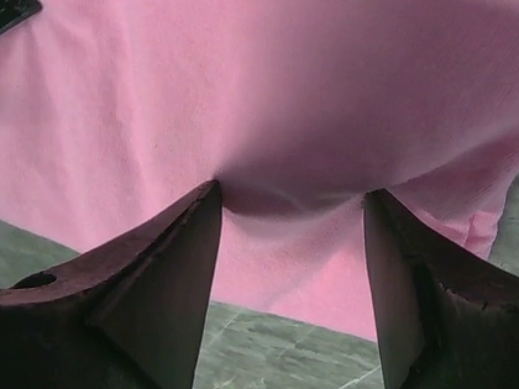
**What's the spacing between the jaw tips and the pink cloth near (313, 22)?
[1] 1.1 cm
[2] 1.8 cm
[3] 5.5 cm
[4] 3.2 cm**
3

